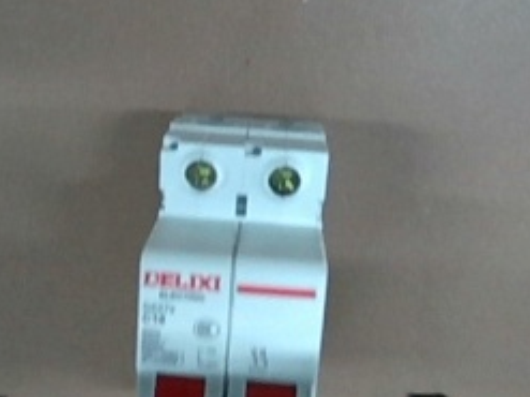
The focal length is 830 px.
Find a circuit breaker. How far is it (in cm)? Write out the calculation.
Position in the image: (234, 258)
Endpoints: (140, 292), (324, 305)
Apparent size = √((324 − 140)² + (305 − 292)²) = 184 px
Real size ≈ 3.6 cm
Depth = focal length × real size / apparent size = 830 × 3.6 / 184 = 16.2 cm
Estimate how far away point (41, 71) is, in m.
0.22
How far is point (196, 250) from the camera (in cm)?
16.7
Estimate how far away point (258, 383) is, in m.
0.17
